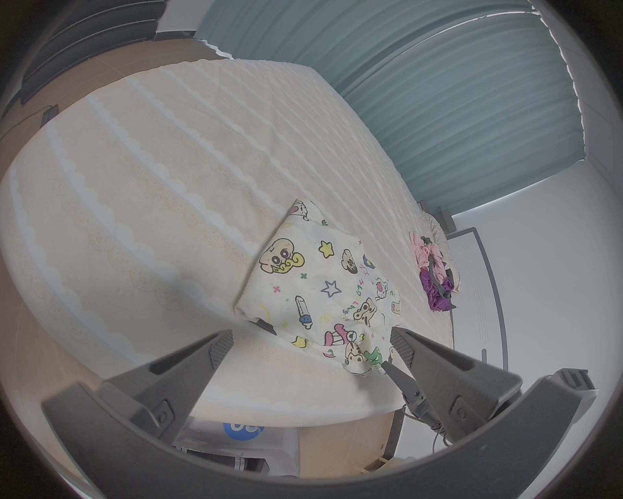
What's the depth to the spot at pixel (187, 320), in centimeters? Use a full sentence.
The spot at pixel (187, 320) lies at roughly 12.5 centimetres from the camera.
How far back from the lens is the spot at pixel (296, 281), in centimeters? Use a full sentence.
Along the camera's viewing axis, the spot at pixel (296, 281) is 18.2 centimetres out.
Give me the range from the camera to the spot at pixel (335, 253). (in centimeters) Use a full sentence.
Relative to the camera, the spot at pixel (335, 253) sits at a depth of 21.4 centimetres.
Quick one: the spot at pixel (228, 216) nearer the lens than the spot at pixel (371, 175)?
yep
